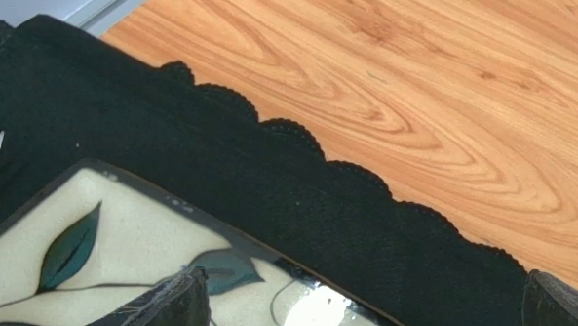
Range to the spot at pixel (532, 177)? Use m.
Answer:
Roughly 0.314 m.
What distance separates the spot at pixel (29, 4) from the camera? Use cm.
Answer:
Roughly 37.9 cm.
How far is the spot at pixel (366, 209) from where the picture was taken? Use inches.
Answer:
Roughly 11.1 in.
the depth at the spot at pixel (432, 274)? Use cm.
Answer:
Roughly 26.0 cm.
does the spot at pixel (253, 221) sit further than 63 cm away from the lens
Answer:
Nope.
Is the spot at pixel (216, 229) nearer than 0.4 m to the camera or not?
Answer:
Yep.
